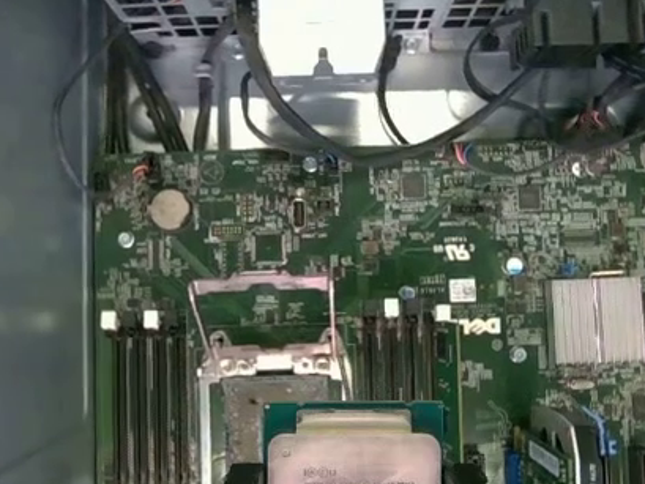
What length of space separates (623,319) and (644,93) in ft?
0.385

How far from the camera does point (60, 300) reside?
0.280 metres

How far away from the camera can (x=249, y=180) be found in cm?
31.8

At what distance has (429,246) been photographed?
0.314 metres

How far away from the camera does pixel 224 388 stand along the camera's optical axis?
30.6cm

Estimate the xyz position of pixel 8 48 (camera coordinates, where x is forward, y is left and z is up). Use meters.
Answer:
(0.237, 0.120, 0.074)

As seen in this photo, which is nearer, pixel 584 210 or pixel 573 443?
pixel 573 443

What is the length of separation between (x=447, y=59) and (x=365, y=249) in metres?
0.114

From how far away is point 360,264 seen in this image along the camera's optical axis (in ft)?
1.030

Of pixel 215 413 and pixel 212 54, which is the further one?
pixel 212 54

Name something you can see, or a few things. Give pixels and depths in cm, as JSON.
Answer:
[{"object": "cpu cover", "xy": [267, 360], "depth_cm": 30.5}, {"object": "green circuit board", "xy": [448, 221], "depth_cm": 31.5}]

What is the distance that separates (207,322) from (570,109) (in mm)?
216

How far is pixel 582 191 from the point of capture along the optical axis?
316 millimetres

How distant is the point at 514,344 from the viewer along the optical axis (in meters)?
0.310

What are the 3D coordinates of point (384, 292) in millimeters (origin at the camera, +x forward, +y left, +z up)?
(313, -31, -25)

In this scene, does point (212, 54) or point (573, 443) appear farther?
point (212, 54)

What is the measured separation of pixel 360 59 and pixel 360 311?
0.126 metres

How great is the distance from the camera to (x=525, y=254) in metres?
0.313
